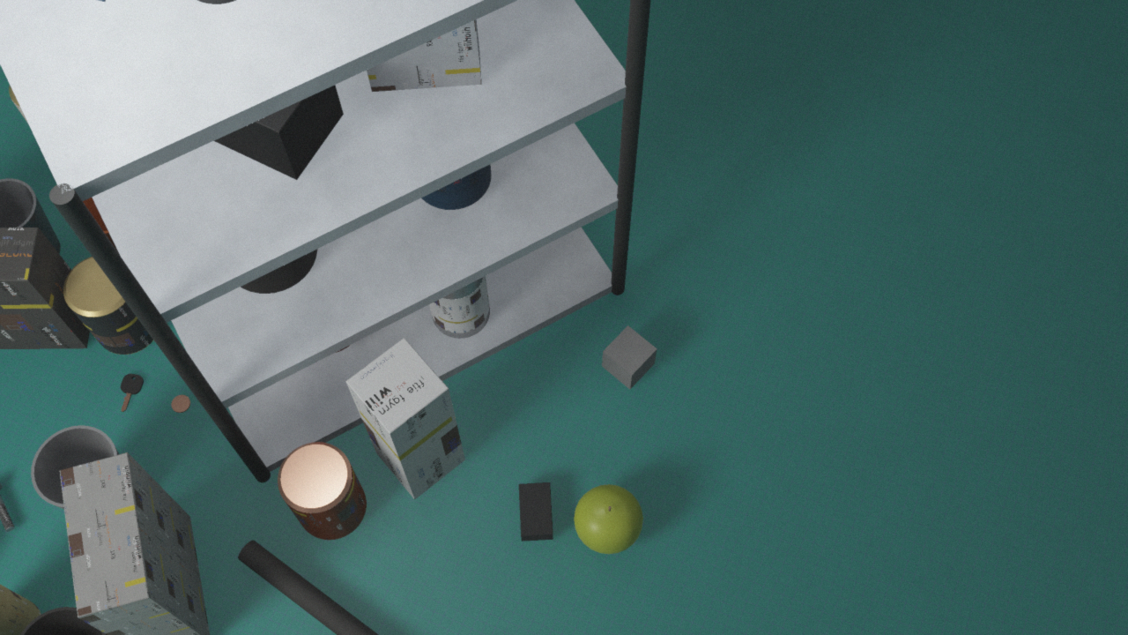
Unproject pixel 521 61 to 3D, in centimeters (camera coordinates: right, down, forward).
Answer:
(-3.7, -22.4, 110.9)

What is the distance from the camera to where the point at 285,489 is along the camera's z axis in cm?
125.5

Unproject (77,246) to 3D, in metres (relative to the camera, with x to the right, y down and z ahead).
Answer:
(-0.575, -0.084, 1.495)

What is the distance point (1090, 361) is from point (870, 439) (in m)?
0.274

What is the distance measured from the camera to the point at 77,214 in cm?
84.3

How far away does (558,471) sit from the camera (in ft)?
4.515

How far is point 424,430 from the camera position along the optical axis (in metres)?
1.228

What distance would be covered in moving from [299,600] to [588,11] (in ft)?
2.699

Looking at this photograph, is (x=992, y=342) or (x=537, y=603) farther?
(x=992, y=342)

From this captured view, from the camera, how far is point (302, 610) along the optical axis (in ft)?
4.311

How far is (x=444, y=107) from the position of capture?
1090 millimetres

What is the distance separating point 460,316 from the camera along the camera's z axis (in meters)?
1.371

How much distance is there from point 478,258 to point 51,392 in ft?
1.760

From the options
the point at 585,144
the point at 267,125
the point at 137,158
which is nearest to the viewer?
the point at 137,158

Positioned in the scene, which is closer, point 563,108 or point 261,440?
point 563,108

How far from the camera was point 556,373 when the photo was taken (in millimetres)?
1424

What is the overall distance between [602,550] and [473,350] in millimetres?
273
